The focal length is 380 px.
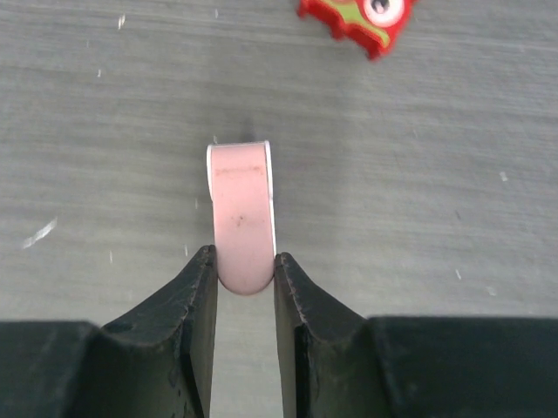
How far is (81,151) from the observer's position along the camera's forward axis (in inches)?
7.68

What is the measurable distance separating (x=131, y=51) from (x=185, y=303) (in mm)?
154

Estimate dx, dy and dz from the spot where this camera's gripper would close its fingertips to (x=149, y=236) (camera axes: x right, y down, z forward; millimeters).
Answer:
(-59, -5, 55)

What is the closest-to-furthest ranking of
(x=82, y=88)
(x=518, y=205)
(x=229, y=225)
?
(x=229, y=225) < (x=82, y=88) < (x=518, y=205)

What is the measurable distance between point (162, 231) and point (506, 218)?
0.615ft

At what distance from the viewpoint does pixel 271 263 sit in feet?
0.478

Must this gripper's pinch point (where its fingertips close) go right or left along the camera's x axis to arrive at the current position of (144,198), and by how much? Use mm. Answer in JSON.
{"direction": "left", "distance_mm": 60}

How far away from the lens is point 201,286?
0.101 m

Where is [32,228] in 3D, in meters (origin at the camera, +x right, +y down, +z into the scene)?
(-0.137, 0.011, 0.200)

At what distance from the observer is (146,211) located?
0.202 metres

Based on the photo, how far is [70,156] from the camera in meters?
0.195

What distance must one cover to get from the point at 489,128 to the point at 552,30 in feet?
0.180

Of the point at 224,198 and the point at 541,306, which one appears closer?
the point at 224,198

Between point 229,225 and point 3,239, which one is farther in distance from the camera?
point 3,239

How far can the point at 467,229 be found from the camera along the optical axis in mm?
212

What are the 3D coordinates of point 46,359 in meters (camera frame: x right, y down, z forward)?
(-0.020, 0.013, 0.030)

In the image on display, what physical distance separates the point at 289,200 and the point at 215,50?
8.6 centimetres

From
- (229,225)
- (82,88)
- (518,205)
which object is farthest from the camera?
(518,205)

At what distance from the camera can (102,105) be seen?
19.2 centimetres

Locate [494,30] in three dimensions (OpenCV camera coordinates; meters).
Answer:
(0.108, -0.090, 0.197)

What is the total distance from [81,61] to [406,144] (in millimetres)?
175

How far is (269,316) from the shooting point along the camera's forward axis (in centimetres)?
21.4

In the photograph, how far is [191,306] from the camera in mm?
87

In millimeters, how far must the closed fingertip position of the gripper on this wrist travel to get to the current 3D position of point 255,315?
77

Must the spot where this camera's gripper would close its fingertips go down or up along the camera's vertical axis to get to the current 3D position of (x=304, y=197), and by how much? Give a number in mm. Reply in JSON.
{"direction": "up", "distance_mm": 26}

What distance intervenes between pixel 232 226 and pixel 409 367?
0.378ft
